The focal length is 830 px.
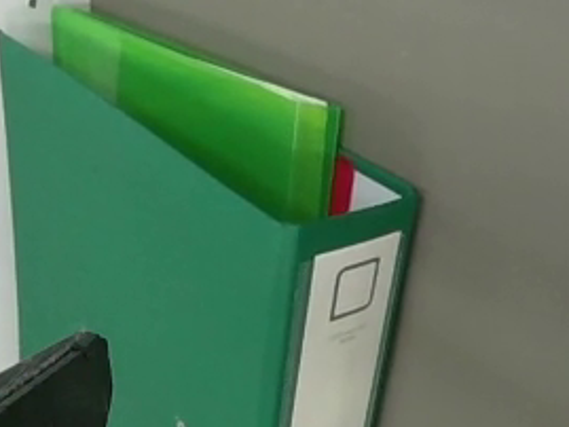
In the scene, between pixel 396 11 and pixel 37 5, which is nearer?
pixel 396 11

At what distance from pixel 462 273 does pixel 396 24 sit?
0.345 feet

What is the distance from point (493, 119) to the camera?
0.307 metres

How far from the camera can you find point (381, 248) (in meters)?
0.334

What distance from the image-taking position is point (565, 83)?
281 millimetres

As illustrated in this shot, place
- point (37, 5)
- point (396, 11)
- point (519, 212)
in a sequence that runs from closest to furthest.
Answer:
point (519, 212) < point (396, 11) < point (37, 5)

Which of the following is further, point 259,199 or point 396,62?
point 259,199

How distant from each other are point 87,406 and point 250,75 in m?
0.297

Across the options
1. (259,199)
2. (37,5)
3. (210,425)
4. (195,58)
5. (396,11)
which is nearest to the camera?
(396,11)

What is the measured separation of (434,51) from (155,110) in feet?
0.641

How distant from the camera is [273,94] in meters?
0.385

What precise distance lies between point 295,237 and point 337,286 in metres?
0.036

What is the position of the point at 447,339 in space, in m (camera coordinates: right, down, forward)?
(0.070, 0.054, 0.347)

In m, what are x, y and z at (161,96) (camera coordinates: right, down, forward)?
(-0.067, -0.064, 0.462)

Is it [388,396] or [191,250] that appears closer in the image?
[191,250]

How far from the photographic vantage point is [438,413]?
359 millimetres

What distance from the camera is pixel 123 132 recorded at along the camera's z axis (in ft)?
1.264

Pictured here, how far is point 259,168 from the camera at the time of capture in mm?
400

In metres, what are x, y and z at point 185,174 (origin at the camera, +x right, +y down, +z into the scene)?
(-0.040, -0.016, 0.345)

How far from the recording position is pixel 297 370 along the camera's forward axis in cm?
32.8

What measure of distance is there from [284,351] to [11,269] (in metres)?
0.315

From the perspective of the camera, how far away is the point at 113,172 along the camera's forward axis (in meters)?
0.403

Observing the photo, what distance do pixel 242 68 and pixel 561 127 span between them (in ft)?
0.613
